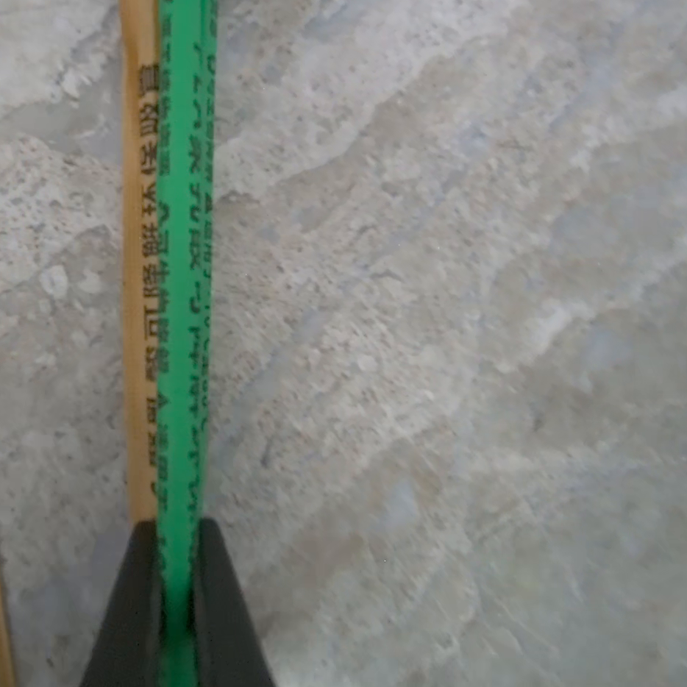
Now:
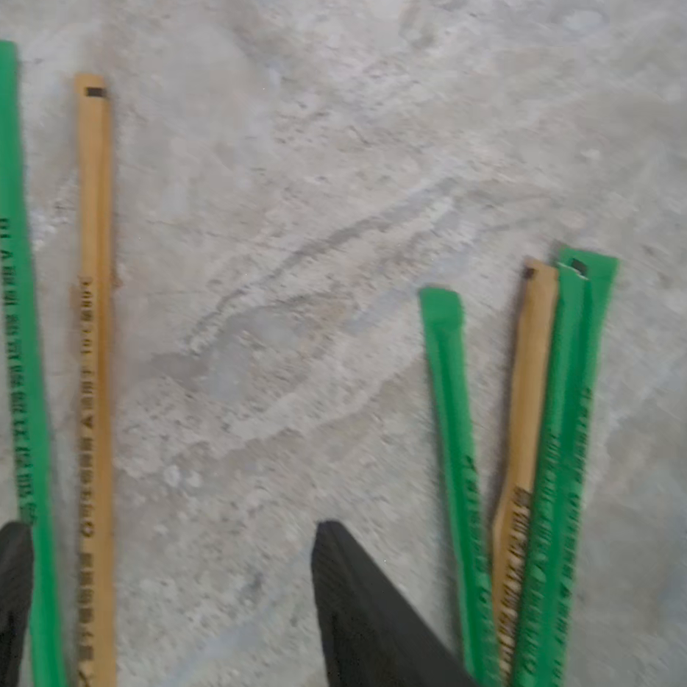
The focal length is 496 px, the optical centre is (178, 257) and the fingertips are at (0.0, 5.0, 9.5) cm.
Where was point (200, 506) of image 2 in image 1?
[104, 319]
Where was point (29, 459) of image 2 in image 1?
out of view
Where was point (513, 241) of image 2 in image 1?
out of view
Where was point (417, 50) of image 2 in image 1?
out of view
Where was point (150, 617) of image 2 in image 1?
[43, 483]
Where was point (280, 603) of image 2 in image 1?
[242, 439]
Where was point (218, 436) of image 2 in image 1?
[121, 216]
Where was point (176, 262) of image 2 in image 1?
out of view
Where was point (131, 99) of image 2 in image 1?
out of view
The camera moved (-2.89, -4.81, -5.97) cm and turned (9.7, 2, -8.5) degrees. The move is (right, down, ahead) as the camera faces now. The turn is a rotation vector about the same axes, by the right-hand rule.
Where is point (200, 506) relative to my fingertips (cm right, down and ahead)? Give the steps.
Same point in image 1: (104, 319)
Lens distortion: small
With the camera's turn undone = (104, 319) rotated by (-9.7, -2, 8.5) degrees = (68, 394)
Shift in x = 68 - 200 = -132 px
Pixels from centre = 68 - 178 = -110 px
Depth = (focal length * move right - pixels from centre * move ahead) / shift = (496 * (-2.89) - (-110) * (-5.97)) / (-132) = (-1433.44 - 656.7) / (-132) = -2090.14 / (-132) = 15.8 cm
Right of the camera: about 0.7 cm
Down from the camera: about 7.4 cm
Offset = (right, down, depth) - fingertips = (0.7, 7.4, 15.8) - (0.0, 5.0, 9.5) = (0.7, 2.4, 6.3) cm
Would closing now pinch that exact spot? no
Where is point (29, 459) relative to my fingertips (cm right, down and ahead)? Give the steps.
Same point in image 1: out of view, so can't triangulate
Depth by eye: about 15.0 cm
Right of the camera: about -4.5 cm
Down from the camera: about 5.7 cm
Offset = (right, down, depth) - fingertips = (-4.5, 5.7, 15.0) - (0.0, 5.0, 9.5) = (-4.5, 0.7, 5.5) cm
Would closing now pinch that exact spot? no
